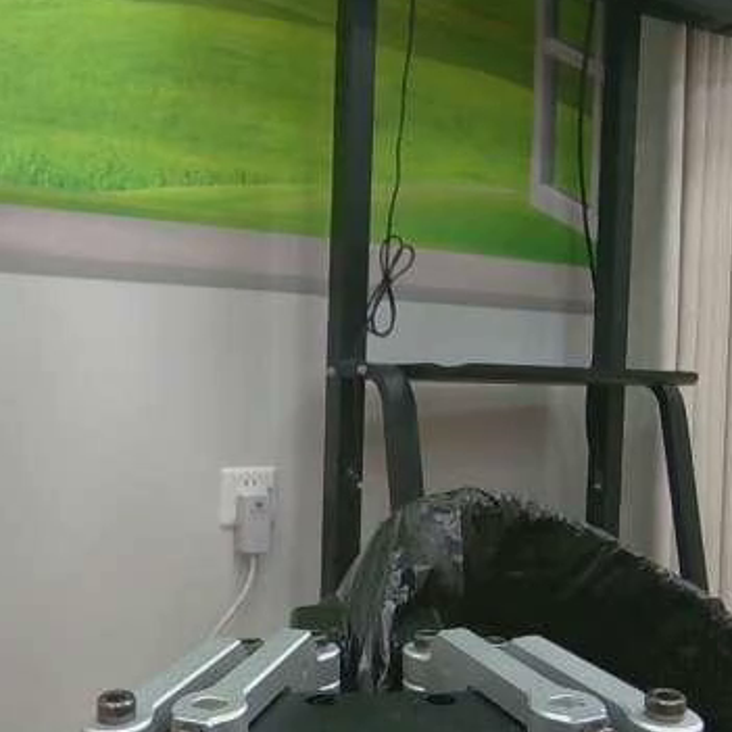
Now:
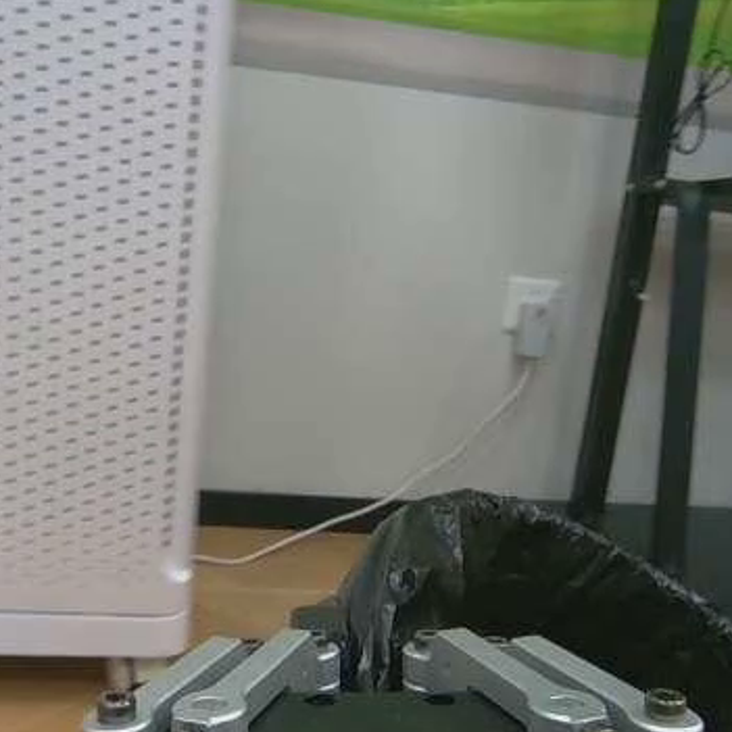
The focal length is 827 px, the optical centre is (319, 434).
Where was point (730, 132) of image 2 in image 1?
[415, 302]
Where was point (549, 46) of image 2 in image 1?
[230, 229]
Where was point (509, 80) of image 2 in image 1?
[193, 264]
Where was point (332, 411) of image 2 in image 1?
[32, 651]
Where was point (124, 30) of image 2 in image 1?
out of view
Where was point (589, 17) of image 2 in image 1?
[266, 199]
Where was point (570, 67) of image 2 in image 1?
[254, 249]
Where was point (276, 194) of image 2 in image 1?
out of view
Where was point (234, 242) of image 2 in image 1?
out of view
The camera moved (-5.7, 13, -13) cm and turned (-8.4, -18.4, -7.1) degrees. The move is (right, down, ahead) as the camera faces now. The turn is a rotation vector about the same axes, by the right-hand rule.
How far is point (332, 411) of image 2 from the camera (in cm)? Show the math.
Same point in image 1: (32, 651)
Lens distortion: small
Without the rotation = (32, 651) rotated by (8.4, 18.4, 7.1) degrees = (296, 498)
Parallax in y = 498 - 411 = 87 px
Pixels from centre = 498 - 434 = 64 px
Depth = (focal length · move down - pixels from centre · move ahead) / parallax = (827 · 13 - 64 · (-13)) / 87 = (10751 - (-832)) / 87 = 11583 / 87 = 133.1 cm
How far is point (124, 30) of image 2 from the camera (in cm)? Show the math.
Same point in image 1: out of view, so can't triangulate
Depth ≈ 65.8 cm
